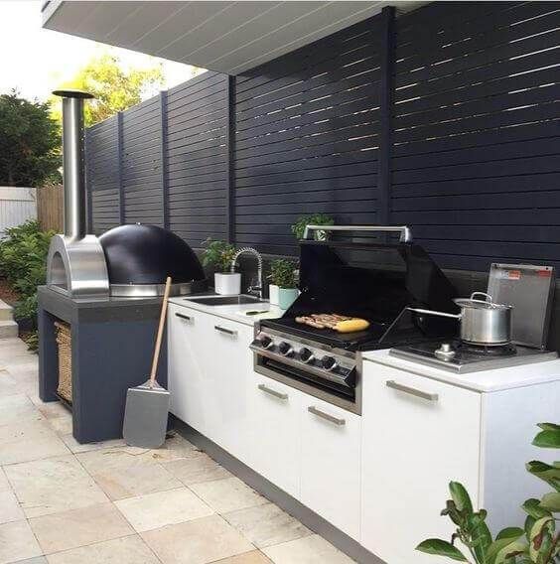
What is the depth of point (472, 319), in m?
2.43
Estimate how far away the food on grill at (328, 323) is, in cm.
312.1
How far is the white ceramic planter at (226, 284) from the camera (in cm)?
471.5
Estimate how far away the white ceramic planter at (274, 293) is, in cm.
410.2
